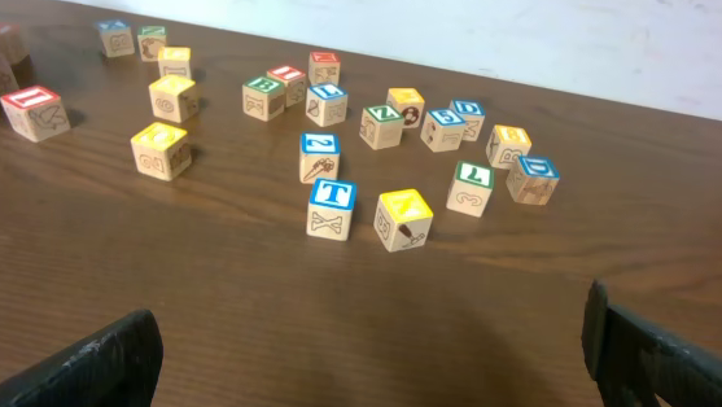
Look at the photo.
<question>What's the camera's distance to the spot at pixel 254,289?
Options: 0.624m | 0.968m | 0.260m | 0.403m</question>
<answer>0.260m</answer>
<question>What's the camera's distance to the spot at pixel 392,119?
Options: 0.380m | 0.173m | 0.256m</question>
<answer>0.380m</answer>
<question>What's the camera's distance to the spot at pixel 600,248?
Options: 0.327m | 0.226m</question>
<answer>0.327m</answer>
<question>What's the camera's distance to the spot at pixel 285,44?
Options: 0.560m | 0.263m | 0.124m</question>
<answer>0.560m</answer>
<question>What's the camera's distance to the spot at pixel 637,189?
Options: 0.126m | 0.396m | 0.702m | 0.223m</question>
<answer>0.396m</answer>
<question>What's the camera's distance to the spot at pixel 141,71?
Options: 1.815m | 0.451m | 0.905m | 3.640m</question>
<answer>0.451m</answer>
